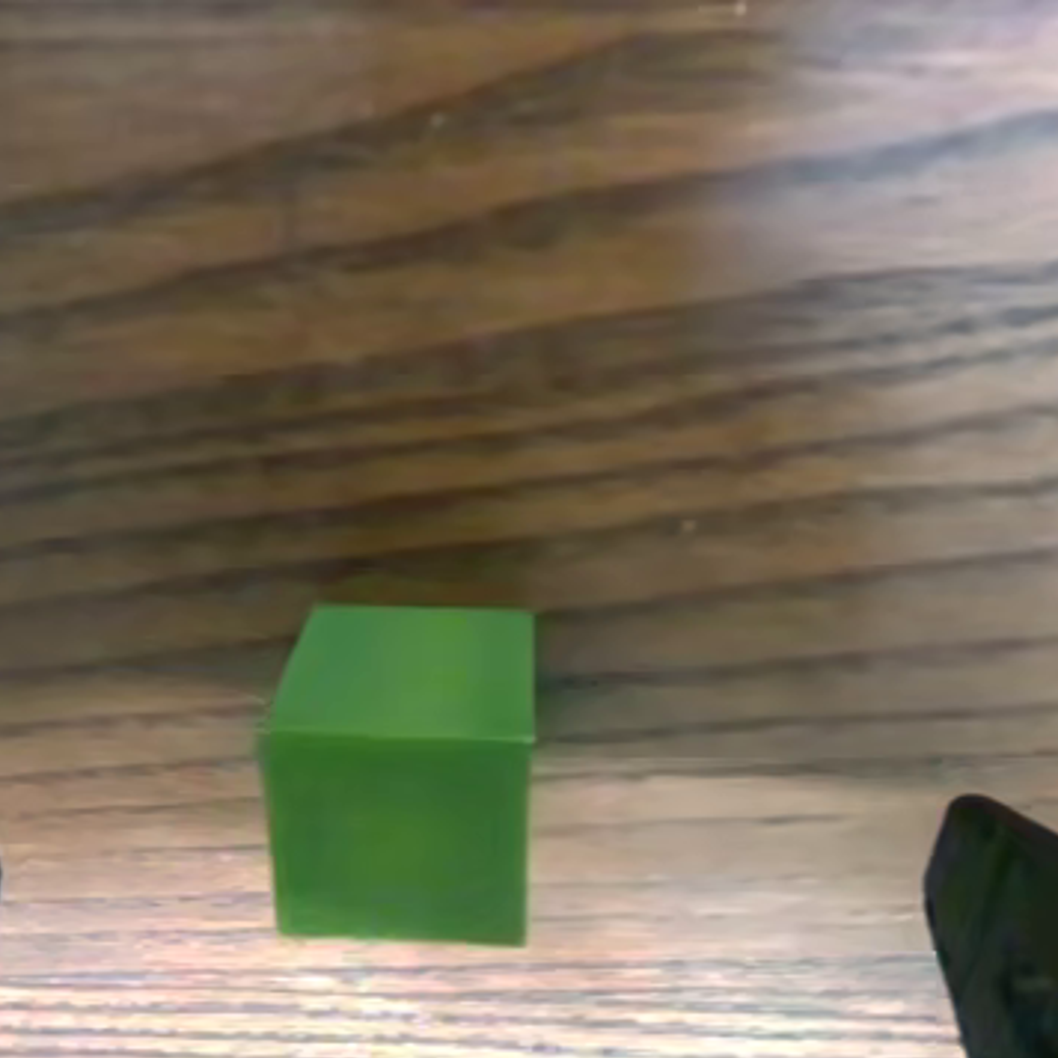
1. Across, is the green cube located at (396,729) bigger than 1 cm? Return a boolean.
True
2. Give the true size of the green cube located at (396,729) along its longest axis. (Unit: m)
Best guess, 0.035 m.
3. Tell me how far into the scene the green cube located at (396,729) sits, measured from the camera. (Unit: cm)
Its depth is about 8.9 cm.
